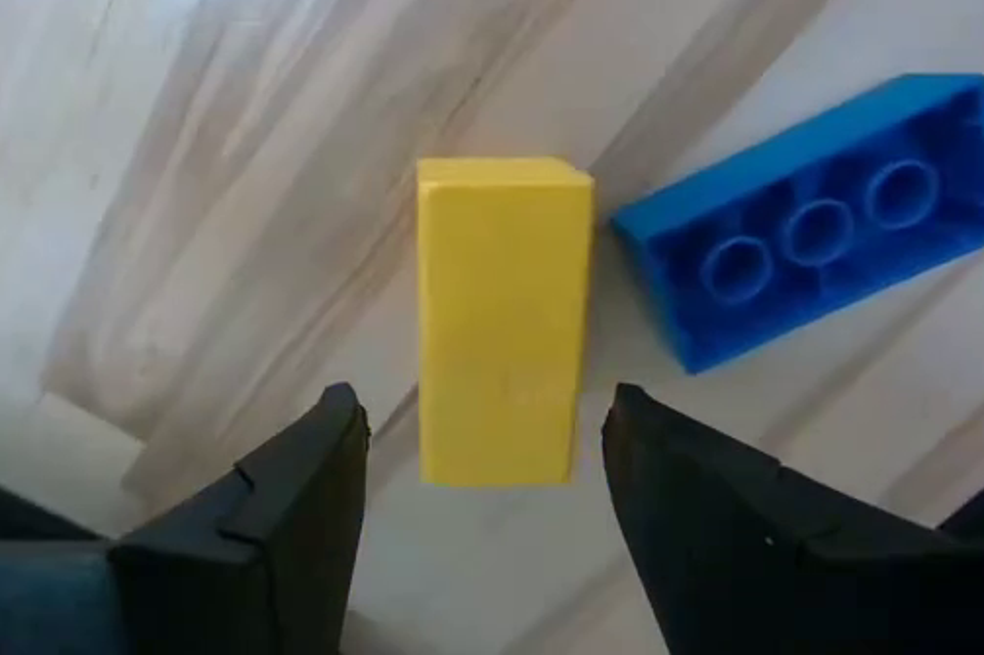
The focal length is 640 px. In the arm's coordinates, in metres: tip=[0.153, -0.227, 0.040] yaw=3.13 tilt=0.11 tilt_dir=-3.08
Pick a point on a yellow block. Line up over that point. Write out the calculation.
Yellow block: at (503, 319)
Where the gripper would land: (474, 396)
Error right in the picture ≈ 0.005 m
Error up in the picture ≈ 0.016 m
Picture right, in the arm's axes = (cos(yaw), sin(yaw)) = (cos(3.13), sin(3.13)) = (-1.000, 0.012)
Picture up, in the arm's axes = (-sin(yaw), cos(yaw)) = (-0.012, -1.000)
Move = error right × picture right + error up × picture up = 0.005 × (-1.000, 0.012) + 0.016 × (-0.012, -1.000) = (-0.005, -0.016) m
New position = tip + move = (0.153, -0.227) + (-0.005, -0.016) = (0.148, -0.243) m
Distance to move = √((-0.005)² + (-0.016)²) = 0.017 m
Lined up before moving (within 0.02 m)? 0.017 < 0.02, so yes
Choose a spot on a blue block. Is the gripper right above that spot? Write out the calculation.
Blue block: at (810, 225)
Where the gripper would land: (474, 396)
Error right in the picture ≈ 0.061 m
Error up in the picture ≈ 0.031 m
Picture right, in the arm's axes = (cos(yaw), sin(yaw)) = (cos(3.13), sin(3.13)) = (-1.000, 0.012)
Picture up, in the arm's axes = (-sin(yaw), cos(yaw)) = (-0.012, -1.000)
Move = error right × picture right + error up × picture up = 0.061 × (-1.000, 0.012) + 0.031 × (-0.012, -1.000) = (-0.061, -0.030) m
New position = tip + move = (0.153, -0.227) + (-0.061, -0.030) = (0.092, -0.257) m
Distance to move = √((-0.061)² + (-0.030)²) = 0.068 m
Lined up (within 0.02 m)? 0.068 ≥ 0.02, so no
